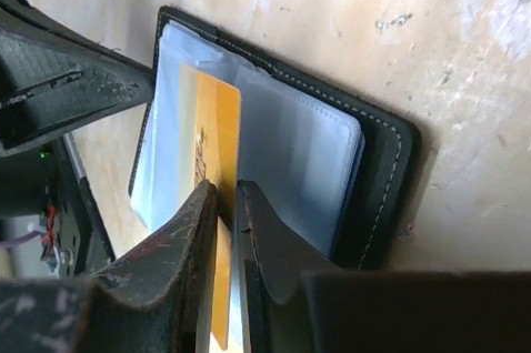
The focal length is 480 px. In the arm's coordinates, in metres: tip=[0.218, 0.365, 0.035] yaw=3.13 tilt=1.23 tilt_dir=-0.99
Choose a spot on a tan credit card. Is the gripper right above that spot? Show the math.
Tan credit card: pixel (210, 99)
Going straight down, the gripper lands at: (286, 184)
Error right in the picture ≈ -0.002 m
Error up in the picture ≈ 0.028 m
Picture right, in the arm's axes = (cos(yaw), sin(yaw)) = (cos(3.13), sin(3.13)) = (-1.000, 0.012)
Picture up, in the arm's axes = (-sin(yaw), cos(yaw)) = (-0.012, -1.000)
Move = error right * picture right + error up * picture up = -0.002 * (-1.000, 0.012) + 0.028 * (-0.012, -1.000) = (0.002, -0.028) m
Target = tip + move = (0.218, 0.365) + (0.002, -0.028) = (0.220, 0.337) m
Distance to move = sqrt(0.002^2 + (-0.028)^2) = 0.028 m
Lined up (within 0.02 m)? 0.028 >= 0.02, so no
